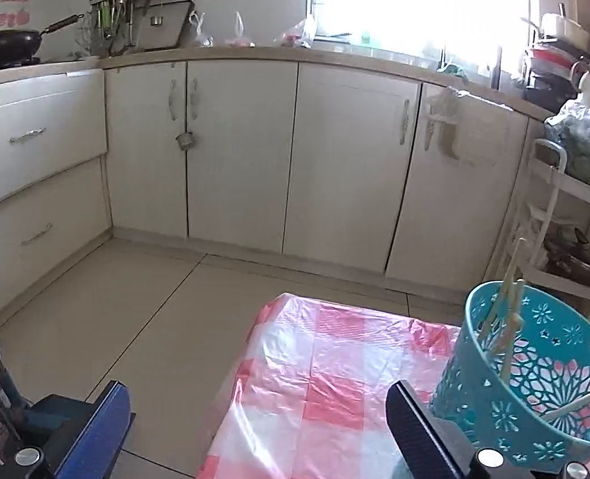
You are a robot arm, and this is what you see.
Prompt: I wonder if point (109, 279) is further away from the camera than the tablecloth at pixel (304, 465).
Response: yep

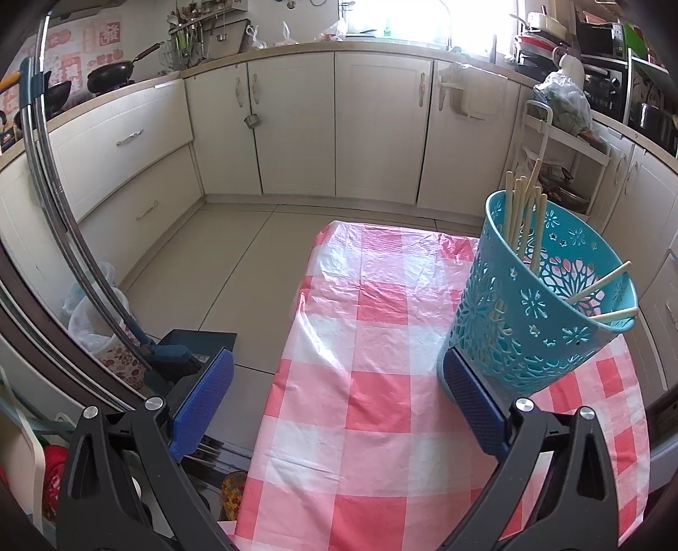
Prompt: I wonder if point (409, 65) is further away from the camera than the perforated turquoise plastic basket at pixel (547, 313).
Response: yep

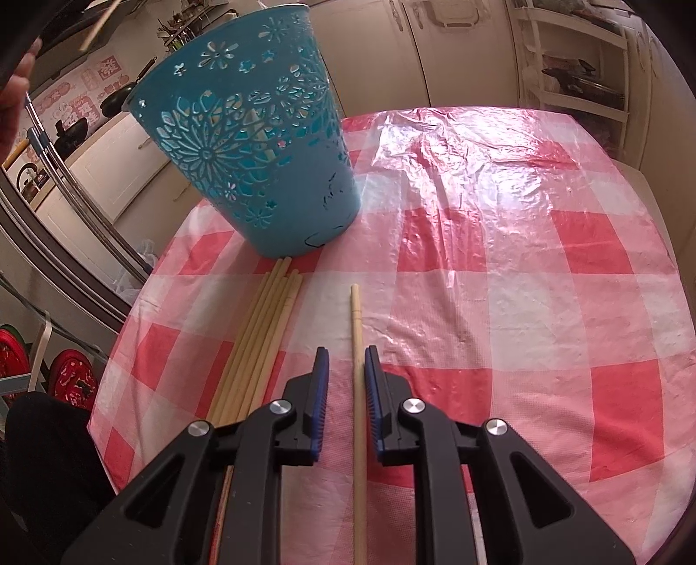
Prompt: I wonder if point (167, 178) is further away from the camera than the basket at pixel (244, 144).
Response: yep

